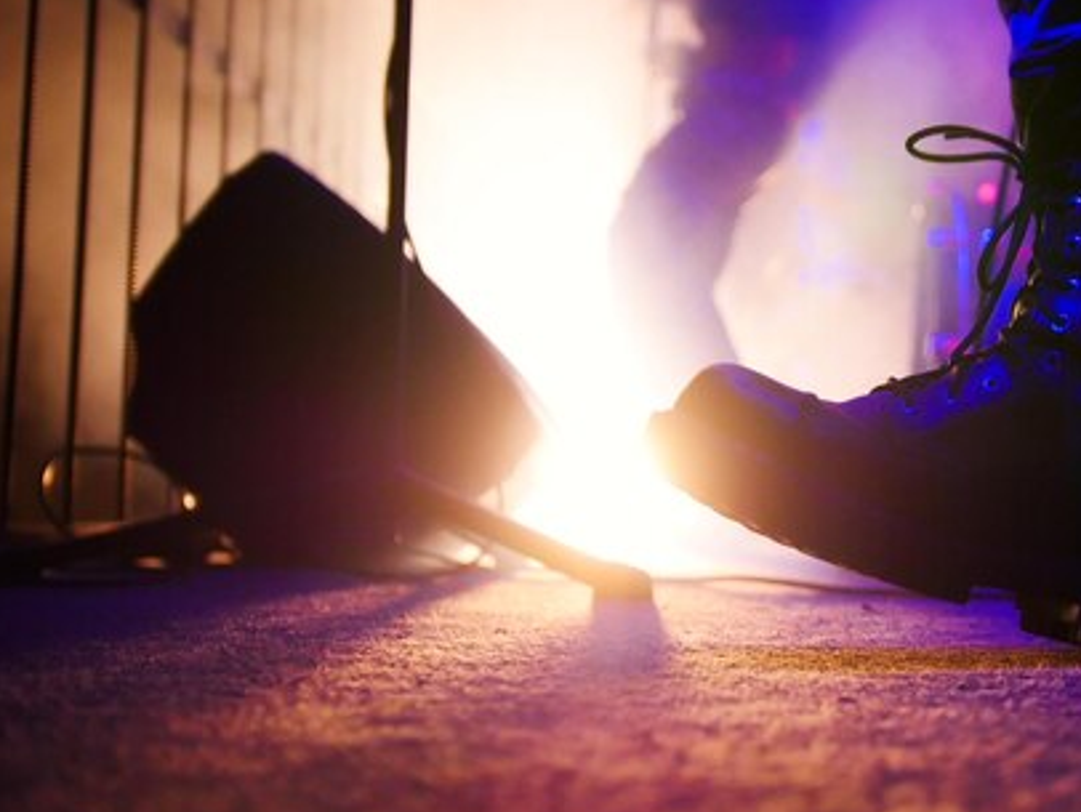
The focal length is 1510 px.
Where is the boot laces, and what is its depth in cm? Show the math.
Location: (989, 251)
Endpoints: (954, 392), (994, 134)
Size in pixels = √((994 - 954)² + (392 - 134)²) = 261 px
Actual size ≈ 14.8 cm
Depth = focal length × actual size / size in pixels = 1510 × 14.8 / 261 = 85.6 cm
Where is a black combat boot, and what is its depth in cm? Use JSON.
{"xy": [1031, 408], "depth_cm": 77.9}
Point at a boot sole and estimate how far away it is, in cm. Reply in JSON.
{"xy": [943, 573], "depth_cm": 75.2}
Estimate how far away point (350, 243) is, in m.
1.193
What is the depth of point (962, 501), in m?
0.761
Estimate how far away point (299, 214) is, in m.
1.186
